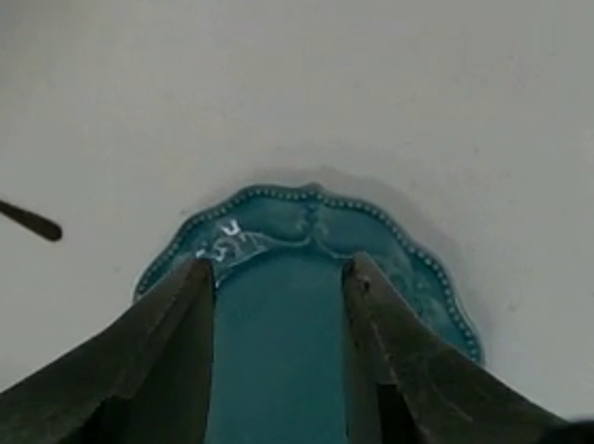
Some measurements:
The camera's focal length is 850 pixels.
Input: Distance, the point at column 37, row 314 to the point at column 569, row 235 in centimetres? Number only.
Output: 32.3
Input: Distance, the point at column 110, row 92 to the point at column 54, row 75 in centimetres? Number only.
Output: 4.8
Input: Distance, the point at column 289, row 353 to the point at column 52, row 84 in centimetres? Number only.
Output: 24.0
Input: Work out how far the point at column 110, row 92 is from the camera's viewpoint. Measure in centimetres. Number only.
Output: 52.7
